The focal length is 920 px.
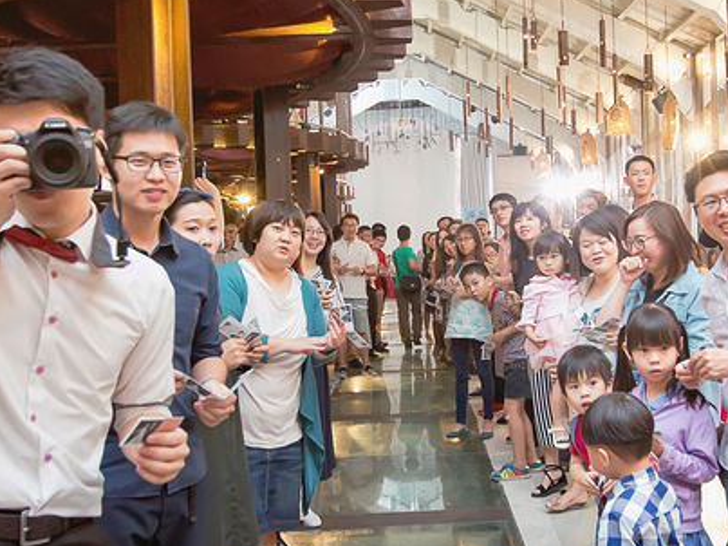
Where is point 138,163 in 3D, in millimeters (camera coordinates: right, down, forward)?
(-540, -264, 2431)

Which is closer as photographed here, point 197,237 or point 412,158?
point 197,237

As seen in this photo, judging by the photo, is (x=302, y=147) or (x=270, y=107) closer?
(x=270, y=107)

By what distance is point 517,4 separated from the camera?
62.3 ft

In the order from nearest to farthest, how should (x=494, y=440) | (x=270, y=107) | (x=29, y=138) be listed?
(x=29, y=138), (x=494, y=440), (x=270, y=107)

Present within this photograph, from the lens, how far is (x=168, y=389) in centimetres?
198

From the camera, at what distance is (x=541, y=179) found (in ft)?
79.2

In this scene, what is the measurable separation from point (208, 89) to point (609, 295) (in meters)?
5.35

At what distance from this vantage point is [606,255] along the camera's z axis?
3885mm

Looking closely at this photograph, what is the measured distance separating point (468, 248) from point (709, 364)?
5.32 metres

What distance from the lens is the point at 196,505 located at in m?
2.47

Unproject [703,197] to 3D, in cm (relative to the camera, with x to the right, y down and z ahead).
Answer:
(95, -21, 245)

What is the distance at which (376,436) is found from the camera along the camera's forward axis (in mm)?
7498

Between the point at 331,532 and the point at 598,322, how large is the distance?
2032mm

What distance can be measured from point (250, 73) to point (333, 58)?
814 mm

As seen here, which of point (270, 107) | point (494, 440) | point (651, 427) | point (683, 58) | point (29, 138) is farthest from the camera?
point (683, 58)

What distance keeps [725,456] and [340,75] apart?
5484 mm

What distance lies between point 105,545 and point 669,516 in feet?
4.36

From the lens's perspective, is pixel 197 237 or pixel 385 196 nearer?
pixel 197 237

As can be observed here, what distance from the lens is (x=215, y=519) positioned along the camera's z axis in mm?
2924

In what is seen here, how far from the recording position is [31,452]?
1.68 metres

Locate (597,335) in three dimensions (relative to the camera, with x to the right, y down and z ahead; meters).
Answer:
(0.99, 0.26, 3.77)

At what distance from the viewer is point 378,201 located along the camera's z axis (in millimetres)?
28313
